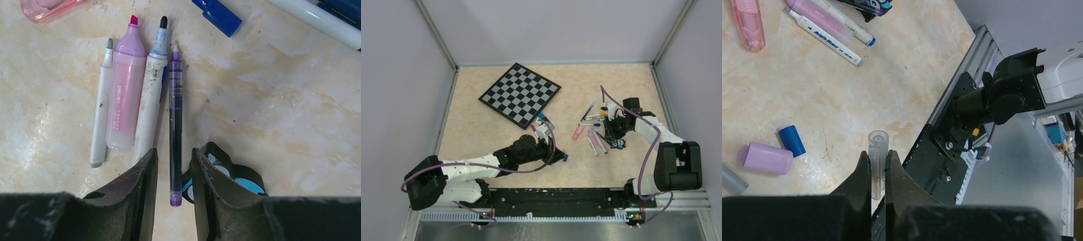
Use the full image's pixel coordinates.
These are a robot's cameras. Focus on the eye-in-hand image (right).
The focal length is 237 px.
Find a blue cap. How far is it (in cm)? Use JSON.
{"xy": [791, 140], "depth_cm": 23.2}
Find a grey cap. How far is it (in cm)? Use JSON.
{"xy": [728, 178], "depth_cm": 19.5}
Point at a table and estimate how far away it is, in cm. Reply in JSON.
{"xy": [826, 99], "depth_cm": 28.2}
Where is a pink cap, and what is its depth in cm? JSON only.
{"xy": [766, 157], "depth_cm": 21.0}
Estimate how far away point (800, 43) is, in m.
0.276
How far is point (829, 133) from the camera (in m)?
0.274
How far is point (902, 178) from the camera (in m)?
0.098
